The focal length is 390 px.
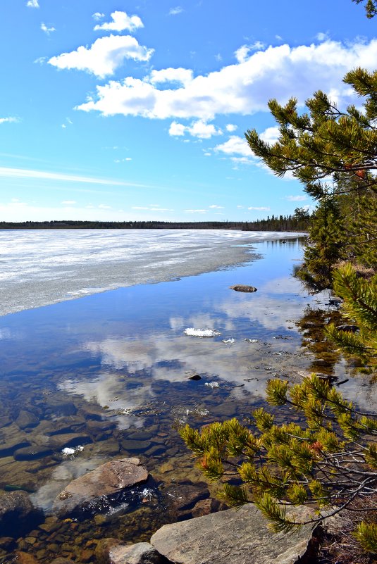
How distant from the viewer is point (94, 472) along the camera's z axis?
6.25m

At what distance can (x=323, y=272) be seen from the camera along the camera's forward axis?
2586 centimetres

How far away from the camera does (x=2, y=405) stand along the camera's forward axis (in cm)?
871

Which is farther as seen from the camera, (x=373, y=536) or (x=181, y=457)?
(x=181, y=457)

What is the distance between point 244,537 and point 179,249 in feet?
174

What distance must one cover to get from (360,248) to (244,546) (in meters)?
20.9

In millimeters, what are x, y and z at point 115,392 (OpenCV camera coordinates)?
(-1746, 2635, 9398)

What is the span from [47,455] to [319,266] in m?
21.3

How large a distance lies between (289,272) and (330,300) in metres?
12.6

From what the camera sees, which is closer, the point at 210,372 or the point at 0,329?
the point at 210,372

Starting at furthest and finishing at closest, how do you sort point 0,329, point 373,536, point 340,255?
point 340,255 > point 0,329 > point 373,536

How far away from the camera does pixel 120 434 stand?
752 cm

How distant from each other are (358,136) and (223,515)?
4.71 m

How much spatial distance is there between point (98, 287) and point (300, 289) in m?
12.9

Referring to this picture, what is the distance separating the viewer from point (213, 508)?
558cm

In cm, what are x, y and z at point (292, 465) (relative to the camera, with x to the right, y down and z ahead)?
(95, 168, 361)

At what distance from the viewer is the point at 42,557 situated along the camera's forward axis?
478 cm

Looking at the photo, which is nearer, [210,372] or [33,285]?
[210,372]

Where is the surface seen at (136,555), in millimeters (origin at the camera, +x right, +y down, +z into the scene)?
(-592, 3110, 4477)

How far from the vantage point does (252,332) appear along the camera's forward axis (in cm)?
1466

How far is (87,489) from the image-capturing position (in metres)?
5.91

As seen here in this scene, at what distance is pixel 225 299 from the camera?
2123cm

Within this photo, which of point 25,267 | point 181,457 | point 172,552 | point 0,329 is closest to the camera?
point 172,552
